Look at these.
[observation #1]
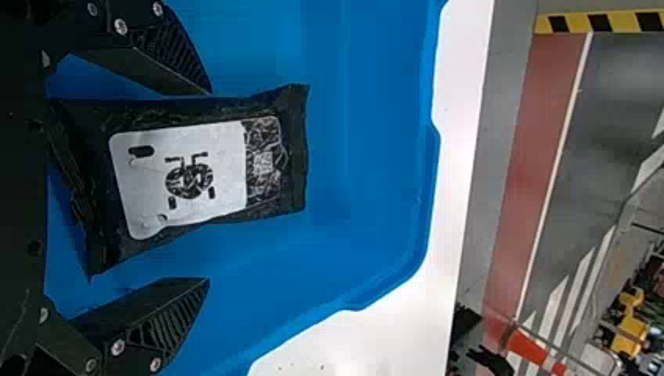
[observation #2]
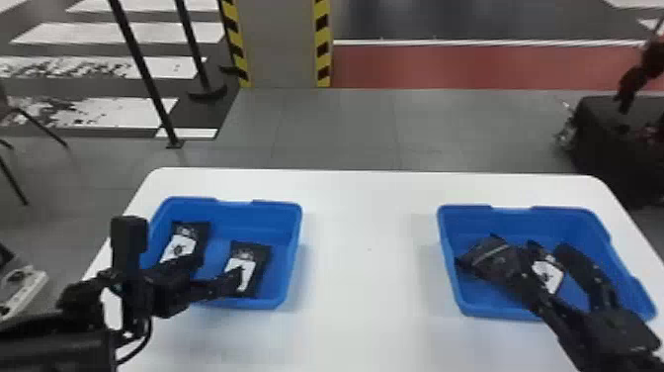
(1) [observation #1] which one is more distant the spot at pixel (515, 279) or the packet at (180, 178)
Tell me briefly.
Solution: Looks like the spot at pixel (515, 279).
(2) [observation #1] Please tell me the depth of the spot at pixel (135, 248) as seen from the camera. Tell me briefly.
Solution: Depth: 0.182 meters.
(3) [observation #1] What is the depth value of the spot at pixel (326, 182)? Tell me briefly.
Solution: 0.289 meters or so.
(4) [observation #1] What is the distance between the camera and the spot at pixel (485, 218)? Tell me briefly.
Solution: Roughly 2.321 meters.
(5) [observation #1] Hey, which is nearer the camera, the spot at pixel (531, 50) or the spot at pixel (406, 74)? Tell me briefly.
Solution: Should be the spot at pixel (406, 74).
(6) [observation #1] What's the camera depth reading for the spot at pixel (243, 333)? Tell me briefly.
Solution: Roughly 0.211 meters from the viewpoint.
